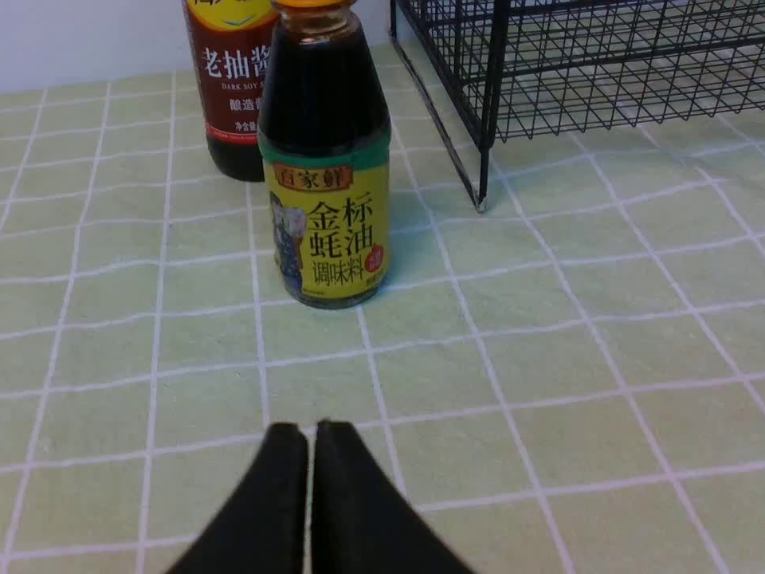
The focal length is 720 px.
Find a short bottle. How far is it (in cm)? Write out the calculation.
Pixel: (327, 175)
Endpoints: (261, 154), (390, 154)
Span in the image = 390 - 261 = 129 px
Real span ~ 5.3 cm
Distance = focal length * real span / span in the image = 720 * 5.3 / 129 = 29.6 cm
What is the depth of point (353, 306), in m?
0.336
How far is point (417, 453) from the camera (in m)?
0.272
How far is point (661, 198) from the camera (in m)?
0.376
